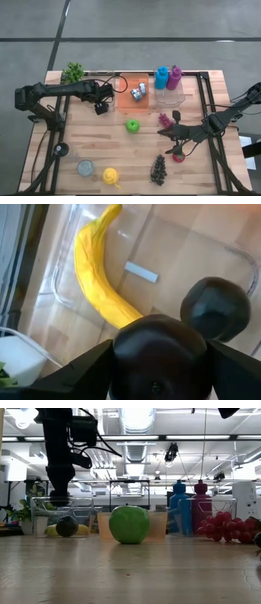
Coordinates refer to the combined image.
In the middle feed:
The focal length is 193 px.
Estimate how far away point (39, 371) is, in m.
0.28
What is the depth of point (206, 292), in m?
0.15
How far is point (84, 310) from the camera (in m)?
0.25
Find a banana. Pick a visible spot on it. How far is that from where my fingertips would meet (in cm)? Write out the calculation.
Where the fingertips would meet: at (160, 346), depth ≈ 11.0 cm
Banana: at (96, 274), depth ≈ 20.2 cm
Ahead = object depth - fingertip depth = 20.2 - 11.0 = 9.2 cm
Right of the fingertips ≈ -5.8 cm
Down from the fingertips ≈ -5.9 cm
Total distance = √(ahead² + right² + down²) = √(9.2² + (-5.8)² + (-5.9)²) = 12.4 cm
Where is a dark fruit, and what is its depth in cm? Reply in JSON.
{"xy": [158, 364], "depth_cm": 8.5}
